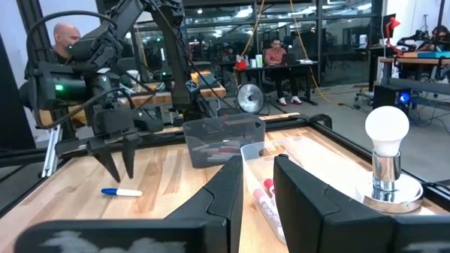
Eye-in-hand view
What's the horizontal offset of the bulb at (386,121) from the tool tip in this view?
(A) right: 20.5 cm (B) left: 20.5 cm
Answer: (A)
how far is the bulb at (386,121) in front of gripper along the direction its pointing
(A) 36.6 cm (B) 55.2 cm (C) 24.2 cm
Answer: (C)
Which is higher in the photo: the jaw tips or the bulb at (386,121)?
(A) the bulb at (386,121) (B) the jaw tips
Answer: (A)
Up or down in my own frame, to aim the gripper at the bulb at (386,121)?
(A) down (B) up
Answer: (A)
